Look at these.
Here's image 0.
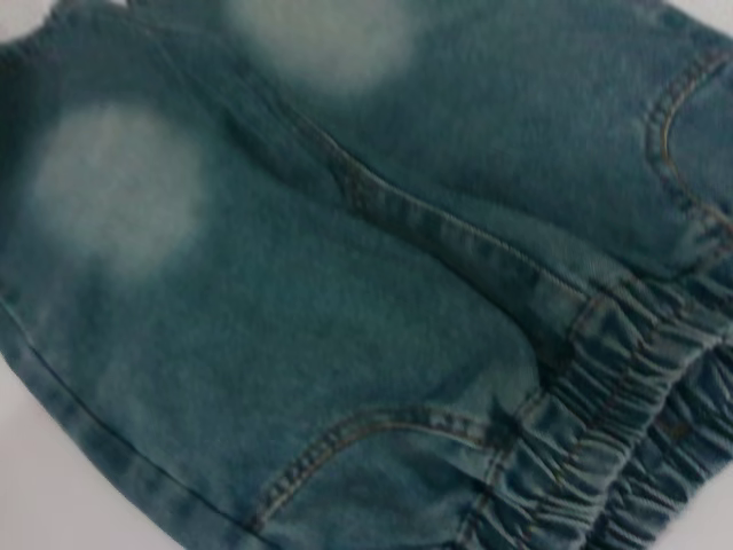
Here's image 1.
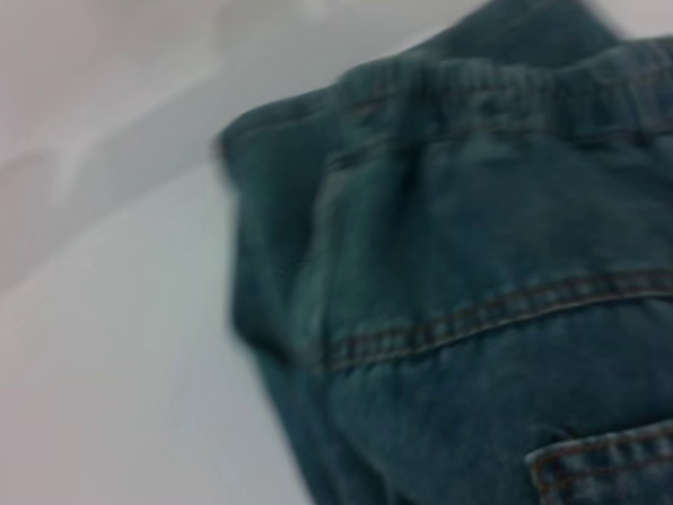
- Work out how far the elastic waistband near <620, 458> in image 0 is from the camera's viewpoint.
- 27.2 cm
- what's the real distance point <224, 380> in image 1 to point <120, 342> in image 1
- 6.5 cm
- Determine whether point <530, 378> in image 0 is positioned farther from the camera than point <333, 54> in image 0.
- No
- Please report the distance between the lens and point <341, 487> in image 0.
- 30.7 cm
